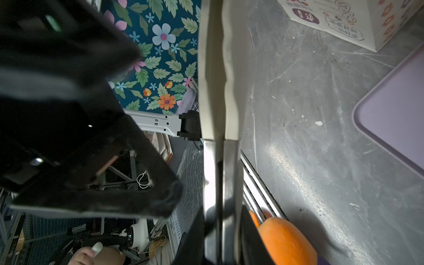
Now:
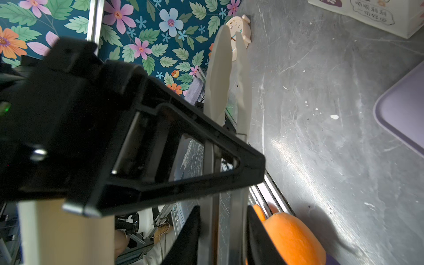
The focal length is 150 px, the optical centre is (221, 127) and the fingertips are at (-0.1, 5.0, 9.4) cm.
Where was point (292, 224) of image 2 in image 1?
[284, 229]
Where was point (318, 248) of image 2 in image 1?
[310, 250]
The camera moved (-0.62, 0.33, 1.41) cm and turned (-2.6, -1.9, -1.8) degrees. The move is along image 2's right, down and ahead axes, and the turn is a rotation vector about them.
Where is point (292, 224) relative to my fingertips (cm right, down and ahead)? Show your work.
Match in image 1: (284, 229)
Lens distortion: small
Without the rotation = (284, 229) rotated by (2.6, 1.9, 1.8) degrees = (285, 223)
Shift in x = 285 - 292 = -7 px, too small to triangulate
Depth ≈ 26.4 cm
Right of the camera ≈ 12.4 cm
Down from the camera ≈ 16.1 cm
Offset = (right, down, depth) - fingertips = (12.4, 16.1, 26.4) - (-0.1, 5.0, 9.4) = (12.5, 11.1, 17.0) cm
Between the fingers? no
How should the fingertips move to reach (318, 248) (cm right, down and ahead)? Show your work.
Match in image 1: (310, 250)
Lens distortion: small
Without the rotation = (310, 250) rotated by (2.6, 1.9, 1.8) degrees = (310, 244)
Shift in x = 310 - 318 = -8 px, too small to triangulate
Depth ≈ 24.8 cm
Right of the camera ≈ 16.1 cm
Down from the camera ≈ 18.8 cm
Offset = (right, down, depth) - fingertips = (16.1, 18.8, 24.8) - (-0.1, 5.0, 9.4) = (16.2, 13.8, 15.4) cm
Between the fingers? no
